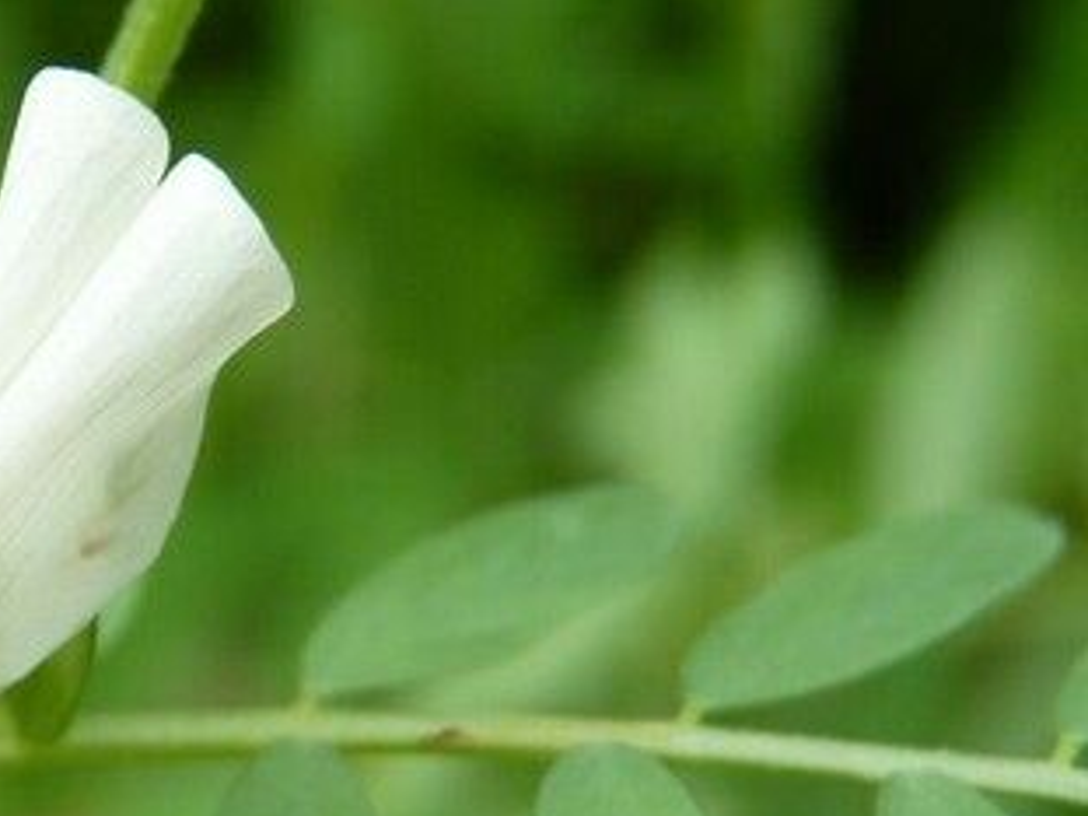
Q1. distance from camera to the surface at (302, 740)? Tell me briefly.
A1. 7.9 in, roughly.

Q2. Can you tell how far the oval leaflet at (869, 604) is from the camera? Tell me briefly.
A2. The depth is 8.2 in.

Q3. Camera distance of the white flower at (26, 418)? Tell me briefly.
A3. About 7.2 in.

